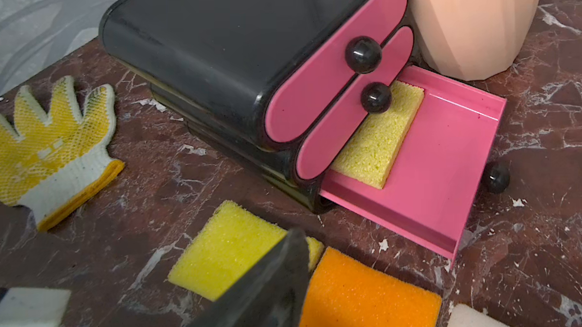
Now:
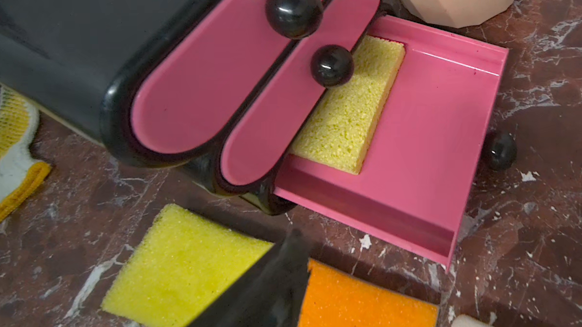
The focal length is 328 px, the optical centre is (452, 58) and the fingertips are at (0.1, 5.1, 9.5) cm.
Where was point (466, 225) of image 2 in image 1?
[466, 237]
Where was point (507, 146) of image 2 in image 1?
[503, 173]
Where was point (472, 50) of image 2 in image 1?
[478, 98]
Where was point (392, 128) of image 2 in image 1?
[411, 154]
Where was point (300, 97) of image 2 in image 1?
[351, 118]
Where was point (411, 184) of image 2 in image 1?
[424, 199]
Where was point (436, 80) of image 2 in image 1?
[448, 120]
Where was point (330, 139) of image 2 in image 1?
[362, 158]
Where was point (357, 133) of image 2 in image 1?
[384, 155]
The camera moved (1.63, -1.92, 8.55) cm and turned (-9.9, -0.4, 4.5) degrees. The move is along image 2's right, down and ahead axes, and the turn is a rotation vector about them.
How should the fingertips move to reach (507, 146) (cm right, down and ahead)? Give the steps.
Same point in image 1: (503, 173)
Lens distortion: small, but non-square pixels can throw off triangulation
Depth ≈ 25.8 cm
Right of the camera ≈ 4.4 cm
Down from the camera ≈ 6.4 cm
From the fingertips = (right, down, depth) − fingertips = (4.4, 6.4, 25.8) − (0.1, 5.1, 9.5) = (4.3, 1.3, 16.3) cm
Between the fingers? no
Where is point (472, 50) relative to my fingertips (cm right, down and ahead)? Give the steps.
Same point in image 1: (478, 98)
Lens distortion: small, but non-square pixels can throw off triangulation
Depth ≈ 31.4 cm
Right of the camera = (x − centre x) × depth ÷ focal length = (472 − 452) × 31.4 ÷ 328 = 1.9 cm
Down from the camera = (y − centre y) × depth ÷ focal length = (50 − 58) × 31.4 ÷ 328 = -0.8 cm
From the fingertips = (right, down, depth) − fingertips = (1.9, -0.8, 31.4) − (0.1, 5.1, 9.5) = (1.8, -5.9, 21.9) cm
Between the fingers? no
